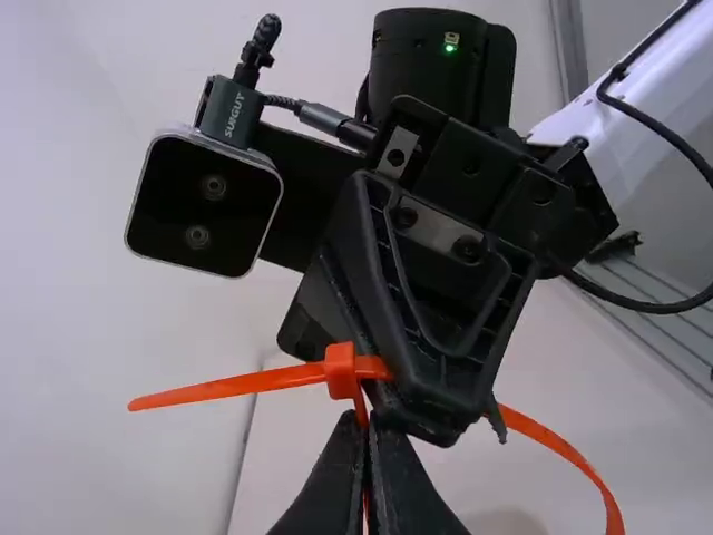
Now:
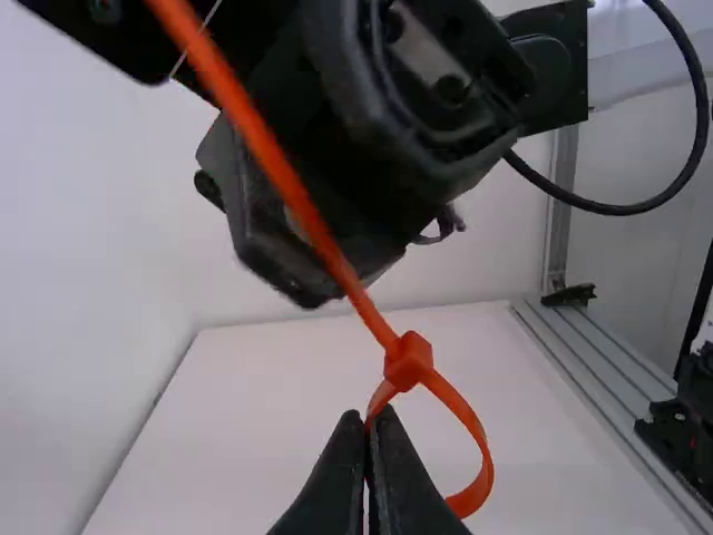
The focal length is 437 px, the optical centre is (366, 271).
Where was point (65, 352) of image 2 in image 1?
[161, 423]
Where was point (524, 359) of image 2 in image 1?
[581, 323]
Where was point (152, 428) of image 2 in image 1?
[249, 467]
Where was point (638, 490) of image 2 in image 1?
out of view
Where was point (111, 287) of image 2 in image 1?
[181, 349]
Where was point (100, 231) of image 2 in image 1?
[158, 302]
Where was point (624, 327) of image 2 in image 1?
[675, 260]
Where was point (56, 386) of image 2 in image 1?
[162, 455]
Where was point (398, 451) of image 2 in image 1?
on the gripper
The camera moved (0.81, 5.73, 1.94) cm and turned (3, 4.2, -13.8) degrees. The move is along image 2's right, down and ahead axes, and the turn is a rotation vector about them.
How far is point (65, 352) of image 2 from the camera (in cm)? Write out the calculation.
Same point in image 1: (161, 423)
Lens distortion: small
Without the rotation = (161, 423) rotated by (-3, -4.2, 13.8) degrees = (81, 395)
Disparity in y = 395 − 352 = 43 px
Pixels from centre = 395 − 271 = 124 px
Depth = (focal length × move down − pixels from centre × move ahead) / disparity = (437 × 5.73 − 124 × 1.94) / 43 = (2504.01 − 240.56) / 43 = 2263.45 / 43 = 52.6 cm
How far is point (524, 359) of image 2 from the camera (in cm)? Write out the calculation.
Same point in image 1: (581, 323)
Lens distortion: small
Without the rotation = (581, 323) rotated by (-3, -4.2, 13.8) degrees = (524, 389)
Disparity in y = 389 − 359 = 30 px
Pixels from centre = 389 − 271 = 118 px
Depth = (focal length × move down − pixels from centre × move ahead) / disparity = (437 × 5.73 − 118 × 1.94) / 30 = (2504.01 − 228.92) / 30 = 2275.09 / 30 = 75.8 cm
